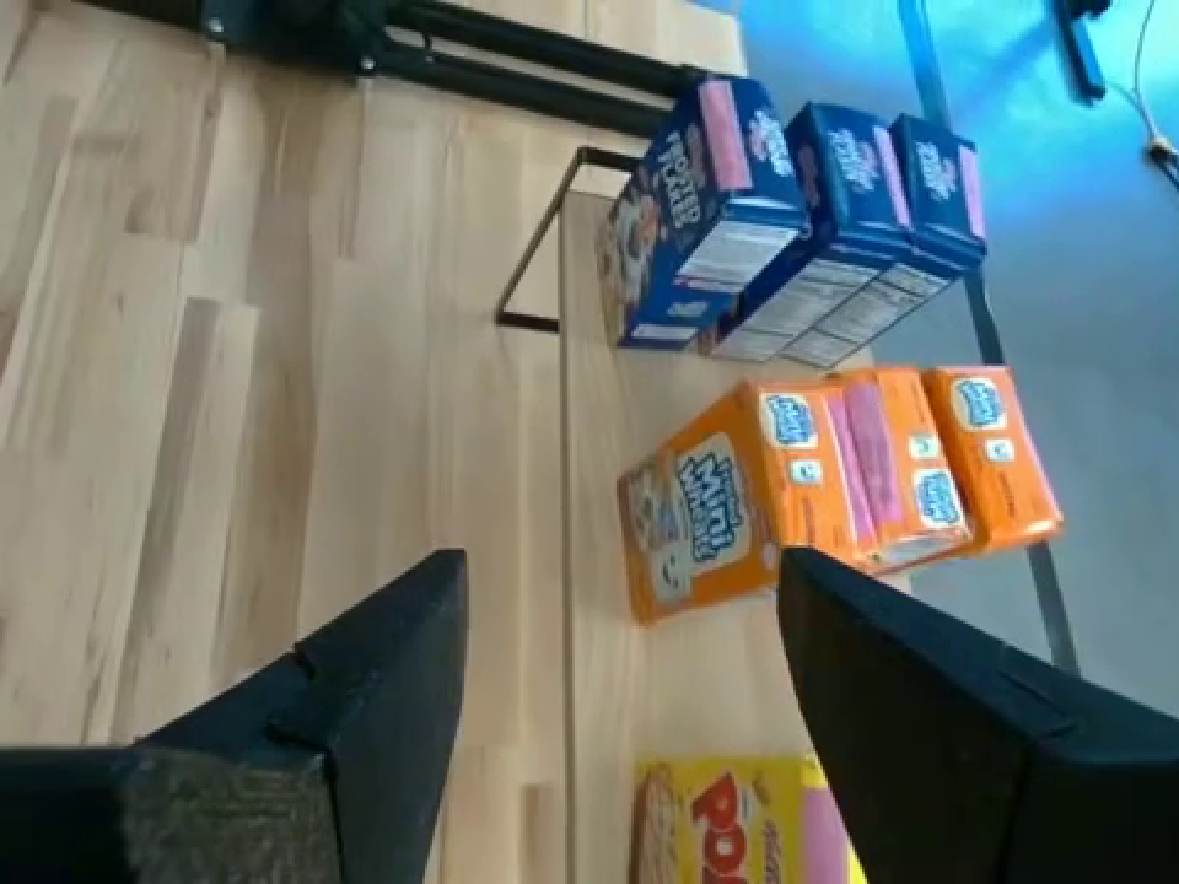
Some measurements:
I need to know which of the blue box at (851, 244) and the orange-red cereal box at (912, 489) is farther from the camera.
Farther: the blue box
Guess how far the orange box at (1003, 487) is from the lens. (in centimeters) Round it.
It's roughly 31cm from the lens.
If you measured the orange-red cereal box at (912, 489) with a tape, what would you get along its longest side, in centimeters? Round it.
8cm, roughly.
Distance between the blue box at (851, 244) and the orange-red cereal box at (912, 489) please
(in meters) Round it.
Roughly 0.11m.
